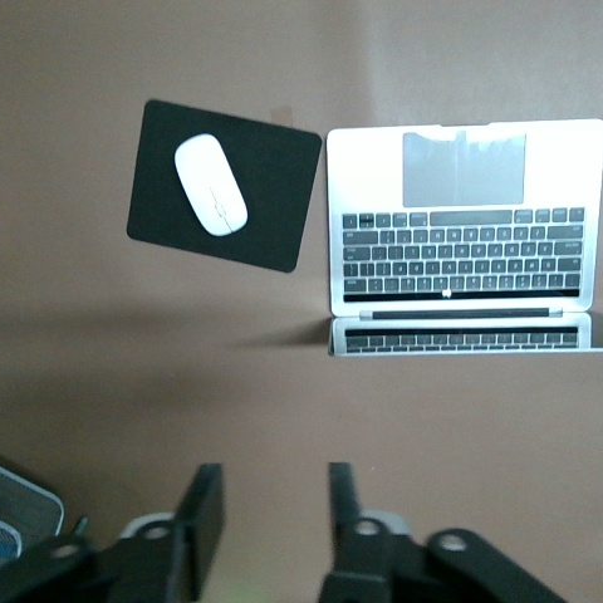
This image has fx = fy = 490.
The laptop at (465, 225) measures 30.3cm across.
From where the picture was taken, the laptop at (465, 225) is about 55.2cm away.
